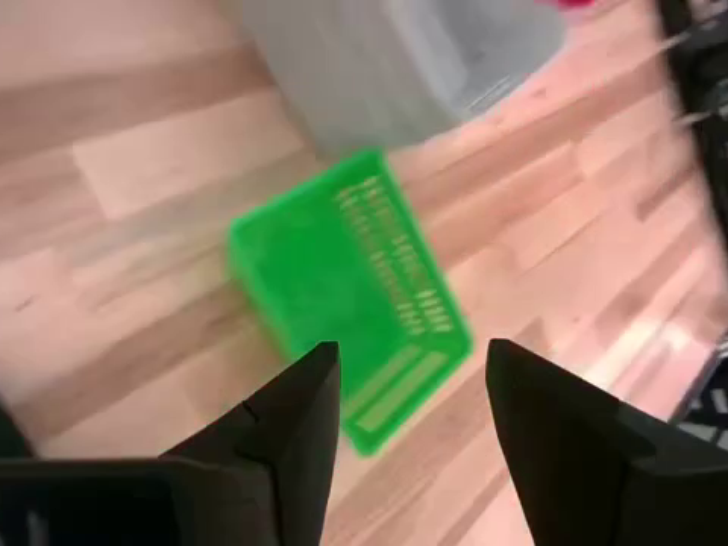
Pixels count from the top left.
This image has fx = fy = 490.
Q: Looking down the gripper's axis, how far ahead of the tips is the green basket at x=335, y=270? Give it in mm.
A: roughly 227 mm
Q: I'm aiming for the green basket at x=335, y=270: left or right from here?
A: left
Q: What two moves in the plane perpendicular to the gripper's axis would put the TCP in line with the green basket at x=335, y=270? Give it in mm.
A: 34 mm left, 56 mm down
